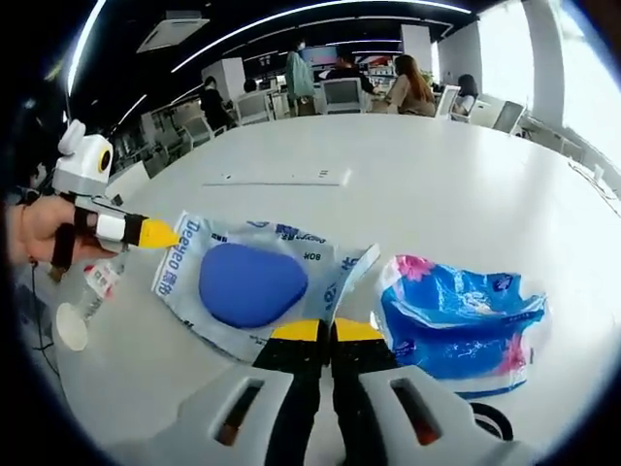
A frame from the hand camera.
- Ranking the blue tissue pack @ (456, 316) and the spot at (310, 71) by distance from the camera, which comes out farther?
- Probably the spot at (310, 71).
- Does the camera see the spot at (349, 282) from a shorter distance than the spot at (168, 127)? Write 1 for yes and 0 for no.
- 1
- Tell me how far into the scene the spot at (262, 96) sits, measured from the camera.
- It's about 236.8 centimeters away.
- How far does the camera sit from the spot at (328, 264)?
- Around 16.0 centimeters.
